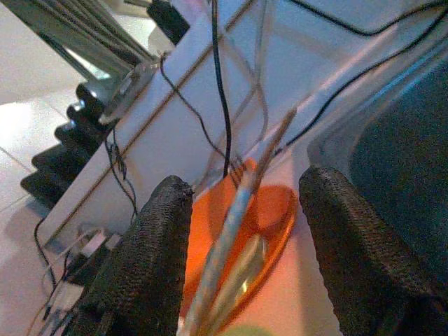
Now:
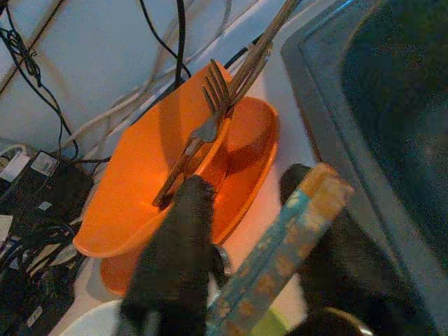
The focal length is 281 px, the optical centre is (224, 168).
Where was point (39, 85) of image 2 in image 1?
[124, 180]
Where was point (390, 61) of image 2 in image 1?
[396, 154]
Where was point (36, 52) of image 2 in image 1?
[126, 156]
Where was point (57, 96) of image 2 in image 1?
[135, 188]
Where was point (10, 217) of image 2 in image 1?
[82, 288]
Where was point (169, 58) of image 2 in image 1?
[219, 159]
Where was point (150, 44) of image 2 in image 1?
[206, 149]
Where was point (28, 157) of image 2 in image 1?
[104, 238]
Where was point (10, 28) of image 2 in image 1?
[112, 142]
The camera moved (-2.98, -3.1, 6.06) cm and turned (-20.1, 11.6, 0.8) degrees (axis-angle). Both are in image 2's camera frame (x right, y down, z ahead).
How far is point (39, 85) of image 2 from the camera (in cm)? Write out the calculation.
In image 1: (124, 180)
Lens distortion: small
With the camera's turn undone = (124, 180) rotated by (20.1, -11.6, -0.8) degrees = (46, 76)
Parallax in y = 76 - 85 = -9 px, too small to triangulate
Depth by eye ≈ 33.9 cm
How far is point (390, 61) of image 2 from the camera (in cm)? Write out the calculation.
In image 1: (396, 154)
Lens distortion: small
With the camera's turn undone = (396, 154) rotated by (20.1, -11.6, -0.8) degrees = (334, 53)
Parallax in x = 334 - 390 = -56 px
Pixels from centre = 334 - 224 = 110 px
Depth = (focal length * move right - pixels from centre * move ahead) / parallax = (281 * (-2.98) - 110 * 6.06) / (-56) = (-837.38 - 666.6) / (-56) = -1503.98 / (-56) = 26.9 cm
